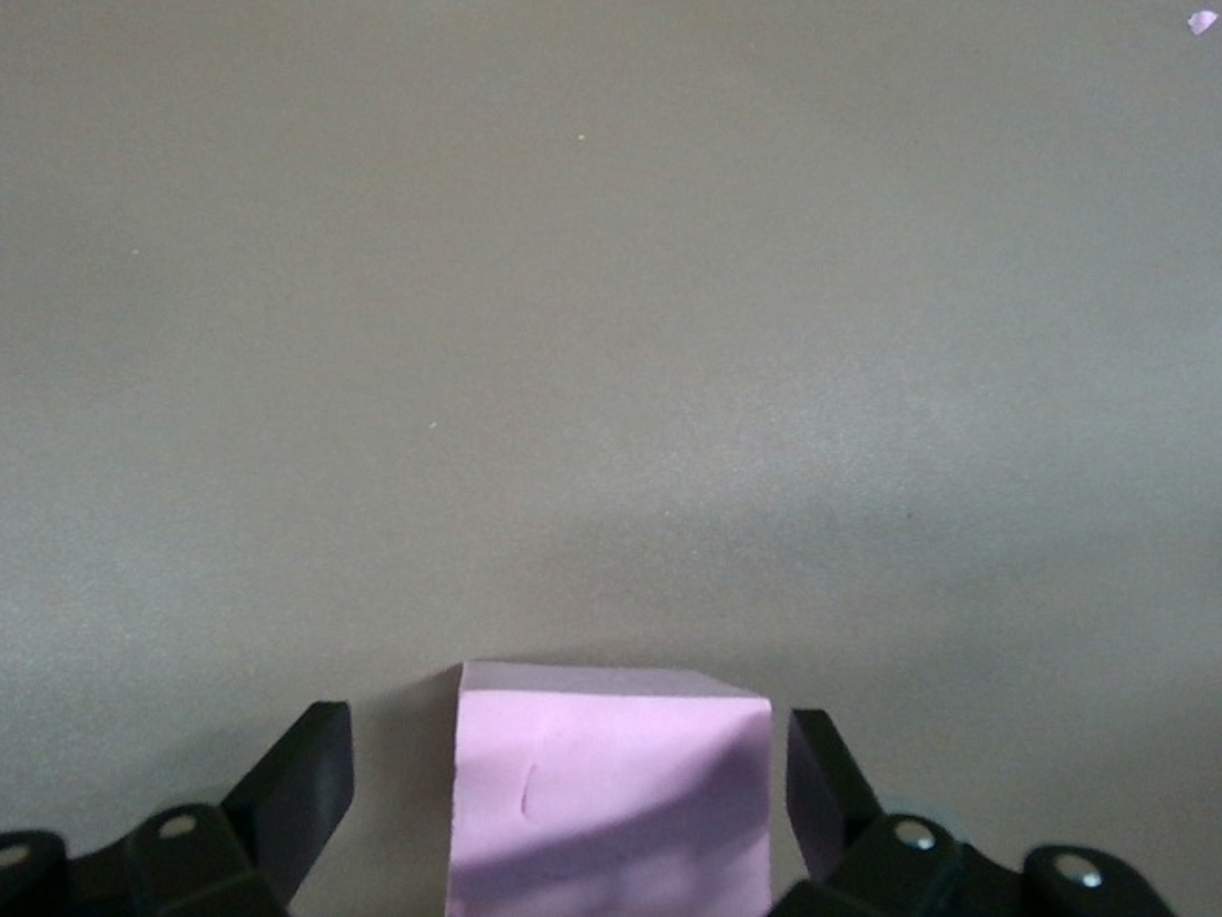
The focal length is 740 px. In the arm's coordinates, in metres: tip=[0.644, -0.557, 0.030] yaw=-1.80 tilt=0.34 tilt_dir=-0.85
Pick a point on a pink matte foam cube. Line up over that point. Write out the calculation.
Pink matte foam cube: pixel (613, 784)
Where the gripper would land: (570, 746)
Offset right in the image ≈ 0.005 m
Offset up in the image ≈ -0.003 m
Image right, in the arm's axes = (cos(yaw), sin(yaw)) = (cos(-1.80), sin(-1.80)) = (-0.227, -0.974)
Image up, in the arm's axes = (-sin(yaw), cos(yaw)) = (0.974, -0.227)
Move = offset right · image right + offset up · image up = 0.005 · (-0.227, -0.974) + (-0.003) · (0.974, -0.227) = (-0.004, -0.004) m
New position = tip + move = (0.644, -0.557) + (-0.004, -0.004) = (0.640, -0.561) m
Length of the move = √((-0.004)² + (-0.004)²) = 0.006 m
Already lined up (within 0.02 m)? 0.006 < 0.02, so yes
